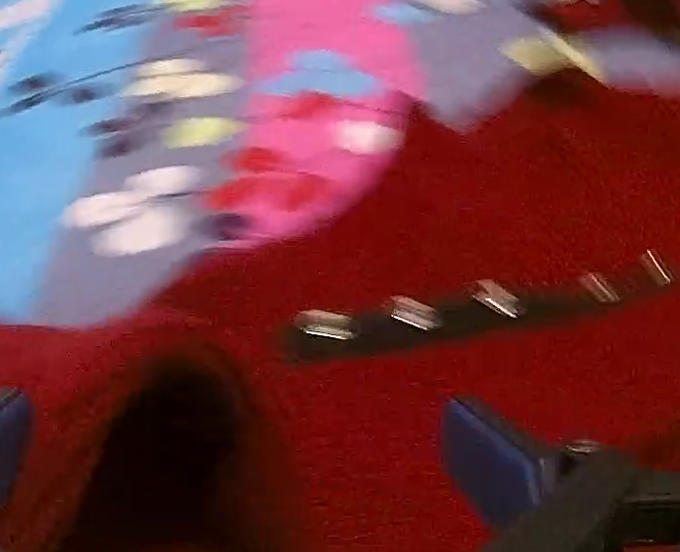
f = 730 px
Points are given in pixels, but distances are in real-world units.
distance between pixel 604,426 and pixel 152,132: 34.2 cm
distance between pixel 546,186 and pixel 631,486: 28.5 cm
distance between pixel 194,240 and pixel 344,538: 20.0 cm
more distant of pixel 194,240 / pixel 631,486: Pixel 194,240
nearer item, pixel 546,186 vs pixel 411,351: Pixel 411,351
